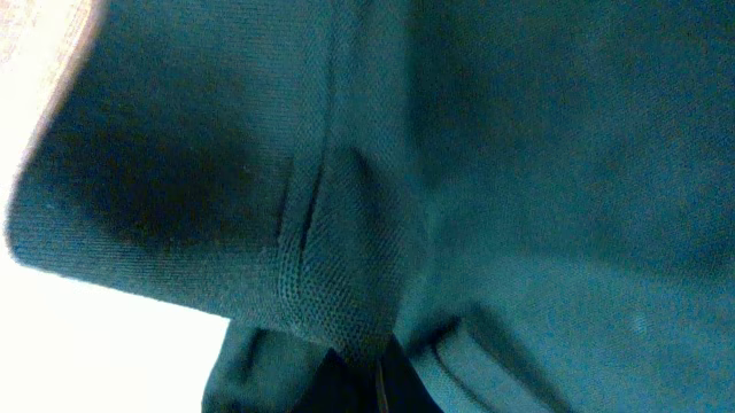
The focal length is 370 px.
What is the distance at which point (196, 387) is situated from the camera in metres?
0.161

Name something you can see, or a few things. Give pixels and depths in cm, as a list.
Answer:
- black fabric (343, 230): 10.3 cm

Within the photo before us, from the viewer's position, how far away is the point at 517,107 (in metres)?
0.134

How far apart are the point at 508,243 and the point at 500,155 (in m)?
0.033

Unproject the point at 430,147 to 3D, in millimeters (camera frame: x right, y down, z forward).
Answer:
(24, -21, 135)

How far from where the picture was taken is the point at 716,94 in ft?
0.421

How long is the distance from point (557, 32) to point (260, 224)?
0.119 metres

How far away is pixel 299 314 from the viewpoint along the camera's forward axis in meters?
0.093

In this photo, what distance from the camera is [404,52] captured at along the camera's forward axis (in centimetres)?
12.9

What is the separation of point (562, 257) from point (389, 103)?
3.38 inches

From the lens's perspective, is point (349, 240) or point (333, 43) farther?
point (333, 43)

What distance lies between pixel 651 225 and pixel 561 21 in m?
0.082

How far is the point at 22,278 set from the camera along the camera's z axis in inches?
6.51

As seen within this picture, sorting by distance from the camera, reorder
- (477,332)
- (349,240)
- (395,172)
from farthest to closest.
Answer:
(477,332)
(395,172)
(349,240)

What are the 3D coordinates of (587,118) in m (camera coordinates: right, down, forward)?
(0.081, -0.032, 0.135)

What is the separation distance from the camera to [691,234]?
137 millimetres

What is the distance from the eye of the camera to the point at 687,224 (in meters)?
0.137
